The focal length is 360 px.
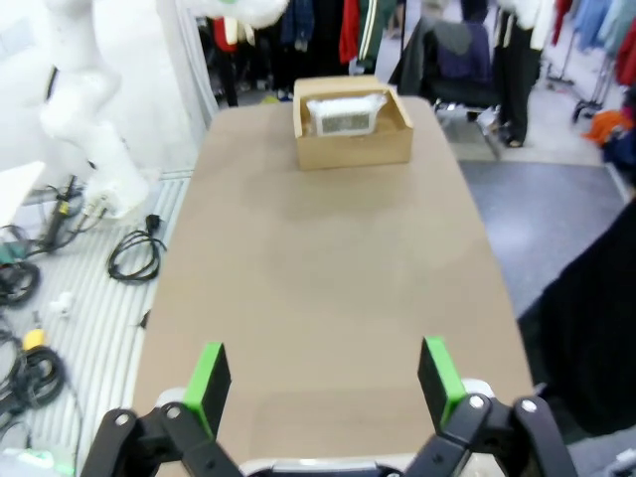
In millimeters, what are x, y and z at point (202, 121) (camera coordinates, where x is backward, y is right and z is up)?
(-2107, -729, 780)

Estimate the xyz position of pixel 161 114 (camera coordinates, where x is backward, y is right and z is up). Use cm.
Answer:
(-183.0, -88.8, 74.3)

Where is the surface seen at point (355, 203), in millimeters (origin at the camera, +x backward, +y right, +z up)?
(-689, 70, 82)

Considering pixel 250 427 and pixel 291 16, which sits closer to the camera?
pixel 250 427

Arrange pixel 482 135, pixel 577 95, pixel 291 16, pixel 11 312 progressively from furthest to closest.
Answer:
pixel 577 95
pixel 482 135
pixel 291 16
pixel 11 312

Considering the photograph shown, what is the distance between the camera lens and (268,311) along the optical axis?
1.814ft

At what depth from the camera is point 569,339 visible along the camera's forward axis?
51.8 centimetres

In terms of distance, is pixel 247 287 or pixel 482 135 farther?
pixel 482 135

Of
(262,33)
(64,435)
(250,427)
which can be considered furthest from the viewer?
(262,33)

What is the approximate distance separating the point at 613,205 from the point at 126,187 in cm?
267.5

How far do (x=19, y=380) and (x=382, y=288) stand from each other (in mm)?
802

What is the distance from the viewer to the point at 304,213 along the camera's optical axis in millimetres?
682

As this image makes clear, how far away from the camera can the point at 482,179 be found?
2.028 metres

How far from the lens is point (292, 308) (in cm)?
55.5

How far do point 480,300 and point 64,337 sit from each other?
0.870m

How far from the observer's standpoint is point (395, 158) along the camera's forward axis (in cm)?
75.0

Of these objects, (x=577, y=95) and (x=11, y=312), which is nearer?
(x=11, y=312)

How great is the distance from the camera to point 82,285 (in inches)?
30.05

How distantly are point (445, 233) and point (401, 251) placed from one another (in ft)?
0.312

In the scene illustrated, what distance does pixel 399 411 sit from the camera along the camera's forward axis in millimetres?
442

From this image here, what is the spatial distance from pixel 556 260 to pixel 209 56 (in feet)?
8.795

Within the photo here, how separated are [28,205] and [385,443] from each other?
1382 millimetres

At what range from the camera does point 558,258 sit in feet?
5.352
